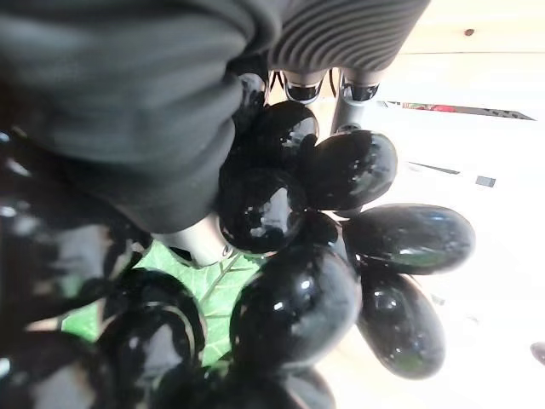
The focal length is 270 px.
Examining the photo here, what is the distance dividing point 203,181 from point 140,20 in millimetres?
32

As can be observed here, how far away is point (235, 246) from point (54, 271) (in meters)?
0.045

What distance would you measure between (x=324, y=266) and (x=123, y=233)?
5.2 cm

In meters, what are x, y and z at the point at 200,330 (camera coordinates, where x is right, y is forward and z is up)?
(-0.018, 0.083, -0.035)

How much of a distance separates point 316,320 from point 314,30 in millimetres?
77

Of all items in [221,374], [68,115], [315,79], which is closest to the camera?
[68,115]

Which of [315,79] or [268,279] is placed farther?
[315,79]

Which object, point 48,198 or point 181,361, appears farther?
point 181,361

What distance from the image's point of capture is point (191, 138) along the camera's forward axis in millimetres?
54

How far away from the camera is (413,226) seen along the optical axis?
82 mm

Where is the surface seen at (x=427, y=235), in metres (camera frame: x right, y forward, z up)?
(0.050, 0.081, -0.006)

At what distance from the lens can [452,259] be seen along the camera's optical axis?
0.082 m

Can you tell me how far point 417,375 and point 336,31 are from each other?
10.7cm

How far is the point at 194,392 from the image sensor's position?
0.070 m

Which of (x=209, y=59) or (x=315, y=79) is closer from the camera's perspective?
(x=209, y=59)

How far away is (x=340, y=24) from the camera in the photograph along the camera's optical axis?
0.070 m

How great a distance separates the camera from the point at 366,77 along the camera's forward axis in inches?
3.83

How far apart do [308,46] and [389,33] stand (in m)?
0.023

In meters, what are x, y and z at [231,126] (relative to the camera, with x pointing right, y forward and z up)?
(-0.007, 0.065, 0.022)

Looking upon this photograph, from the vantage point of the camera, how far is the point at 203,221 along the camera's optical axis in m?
0.073

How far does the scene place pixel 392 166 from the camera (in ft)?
0.284

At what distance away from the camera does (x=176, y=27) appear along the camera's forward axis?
4.1 cm

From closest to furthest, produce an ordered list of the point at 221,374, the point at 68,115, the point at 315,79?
1. the point at 68,115
2. the point at 221,374
3. the point at 315,79
